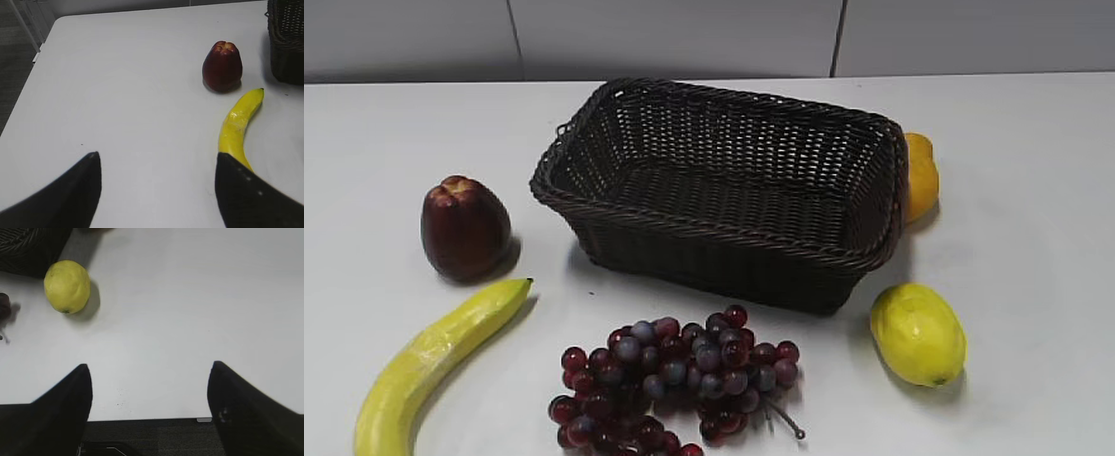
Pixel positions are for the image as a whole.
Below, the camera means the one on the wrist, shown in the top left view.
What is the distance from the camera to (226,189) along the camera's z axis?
4.06 inches

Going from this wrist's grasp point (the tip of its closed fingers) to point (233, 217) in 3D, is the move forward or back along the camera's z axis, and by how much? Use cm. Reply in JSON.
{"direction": "back", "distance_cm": 2.4}

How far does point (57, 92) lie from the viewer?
1.530 ft

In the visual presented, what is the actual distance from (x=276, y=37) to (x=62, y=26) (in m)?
0.513

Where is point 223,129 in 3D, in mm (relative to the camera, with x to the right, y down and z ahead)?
(107, 33, 353)

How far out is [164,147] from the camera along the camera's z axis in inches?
14.62

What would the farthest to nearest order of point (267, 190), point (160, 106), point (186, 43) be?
point (186, 43) → point (160, 106) → point (267, 190)

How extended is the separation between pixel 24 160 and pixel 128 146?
0.166 m

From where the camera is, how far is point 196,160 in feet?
1.162

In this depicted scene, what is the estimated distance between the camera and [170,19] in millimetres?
609

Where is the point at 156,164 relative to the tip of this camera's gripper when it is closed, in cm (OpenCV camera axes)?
(0.3, 5.3, 23.3)

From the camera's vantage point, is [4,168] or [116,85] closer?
[4,168]

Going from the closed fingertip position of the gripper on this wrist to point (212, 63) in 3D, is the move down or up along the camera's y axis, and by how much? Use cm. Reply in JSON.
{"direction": "up", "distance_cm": 11.0}

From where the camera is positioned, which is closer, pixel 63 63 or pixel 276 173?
pixel 276 173

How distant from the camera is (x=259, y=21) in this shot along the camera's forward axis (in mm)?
577

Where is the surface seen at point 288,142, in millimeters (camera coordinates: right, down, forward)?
(207, 54, 362)

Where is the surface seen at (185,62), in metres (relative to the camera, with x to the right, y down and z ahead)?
(0.068, -0.098, 0.500)

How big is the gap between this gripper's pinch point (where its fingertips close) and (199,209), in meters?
0.222

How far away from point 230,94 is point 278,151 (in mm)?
128

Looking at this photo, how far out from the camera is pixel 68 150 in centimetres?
37.9

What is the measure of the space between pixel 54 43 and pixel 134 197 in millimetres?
436

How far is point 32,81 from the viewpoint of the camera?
1.621 feet

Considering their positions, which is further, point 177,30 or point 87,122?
point 177,30

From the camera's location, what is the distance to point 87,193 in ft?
0.323

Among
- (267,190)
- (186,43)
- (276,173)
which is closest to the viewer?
(267,190)

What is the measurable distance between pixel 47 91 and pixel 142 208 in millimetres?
304

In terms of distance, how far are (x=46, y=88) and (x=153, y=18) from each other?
0.325 meters
